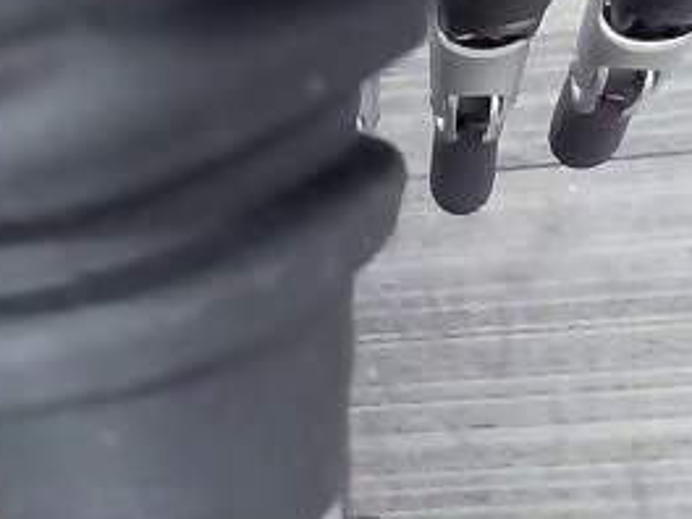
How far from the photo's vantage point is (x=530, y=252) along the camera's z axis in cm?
64.4

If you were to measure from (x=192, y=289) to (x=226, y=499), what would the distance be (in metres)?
0.016

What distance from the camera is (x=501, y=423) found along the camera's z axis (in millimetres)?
582

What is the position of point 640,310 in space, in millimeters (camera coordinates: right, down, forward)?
(222, 41, 623)

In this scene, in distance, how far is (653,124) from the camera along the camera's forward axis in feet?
2.279

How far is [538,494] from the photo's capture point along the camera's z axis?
1.838 feet

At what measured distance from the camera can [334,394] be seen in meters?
0.061

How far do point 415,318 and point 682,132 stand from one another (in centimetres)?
27.2

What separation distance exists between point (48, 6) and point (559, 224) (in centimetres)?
63.8

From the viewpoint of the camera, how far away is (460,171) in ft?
0.673

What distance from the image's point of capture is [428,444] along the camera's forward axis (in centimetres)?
57.5

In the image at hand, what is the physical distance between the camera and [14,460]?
0.053 metres

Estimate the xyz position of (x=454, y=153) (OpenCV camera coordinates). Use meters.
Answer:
(0.025, -0.024, 0.193)

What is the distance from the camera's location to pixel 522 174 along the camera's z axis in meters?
0.675

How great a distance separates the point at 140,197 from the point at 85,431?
0.64 inches

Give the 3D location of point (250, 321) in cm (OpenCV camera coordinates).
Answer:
(-0.6, 0.4, 5.3)
